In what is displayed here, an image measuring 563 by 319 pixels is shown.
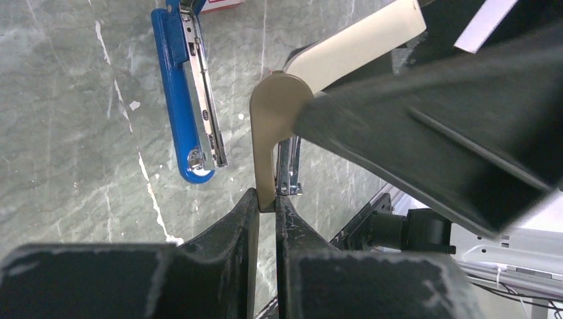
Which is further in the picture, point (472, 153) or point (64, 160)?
point (64, 160)

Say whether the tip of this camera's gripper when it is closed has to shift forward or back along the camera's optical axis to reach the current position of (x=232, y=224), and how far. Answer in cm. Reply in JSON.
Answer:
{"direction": "back", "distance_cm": 5.3}

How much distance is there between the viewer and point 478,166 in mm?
95

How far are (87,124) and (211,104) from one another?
93mm

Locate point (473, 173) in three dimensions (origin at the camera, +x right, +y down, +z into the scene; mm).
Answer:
(66, 4, 97)

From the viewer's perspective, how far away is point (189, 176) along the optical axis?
0.850 feet

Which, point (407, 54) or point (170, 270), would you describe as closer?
point (170, 270)

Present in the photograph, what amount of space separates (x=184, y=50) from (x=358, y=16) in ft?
1.359

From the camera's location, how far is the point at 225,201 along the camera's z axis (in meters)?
0.297

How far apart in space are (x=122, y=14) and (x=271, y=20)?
180 millimetres

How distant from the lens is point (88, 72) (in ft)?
0.670

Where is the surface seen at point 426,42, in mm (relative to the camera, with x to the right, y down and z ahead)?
(73, -59, 141)

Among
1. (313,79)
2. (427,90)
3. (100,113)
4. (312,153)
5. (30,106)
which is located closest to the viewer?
(427,90)

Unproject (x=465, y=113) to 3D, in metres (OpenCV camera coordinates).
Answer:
(0.057, -0.014, 0.087)

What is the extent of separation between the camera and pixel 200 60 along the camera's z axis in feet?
0.791

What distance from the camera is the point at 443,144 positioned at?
0.302 ft

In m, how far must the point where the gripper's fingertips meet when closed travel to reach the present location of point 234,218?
0.049

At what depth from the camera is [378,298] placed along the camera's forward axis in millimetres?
30

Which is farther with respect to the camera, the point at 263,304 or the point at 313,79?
the point at 263,304

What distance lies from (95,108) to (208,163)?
0.307ft

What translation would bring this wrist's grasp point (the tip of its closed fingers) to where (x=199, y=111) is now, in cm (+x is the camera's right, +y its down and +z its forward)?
(-6.2, -5.9, 9.2)

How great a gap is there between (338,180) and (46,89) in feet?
1.269

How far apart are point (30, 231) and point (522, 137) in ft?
0.846

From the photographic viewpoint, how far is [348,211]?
498 millimetres

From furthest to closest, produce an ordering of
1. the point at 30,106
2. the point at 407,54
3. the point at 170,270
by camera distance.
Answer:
1. the point at 30,106
2. the point at 407,54
3. the point at 170,270

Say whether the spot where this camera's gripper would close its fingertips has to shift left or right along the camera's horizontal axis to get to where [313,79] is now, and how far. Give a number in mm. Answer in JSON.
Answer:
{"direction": "right", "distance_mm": 19}

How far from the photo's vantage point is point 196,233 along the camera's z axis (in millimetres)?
271
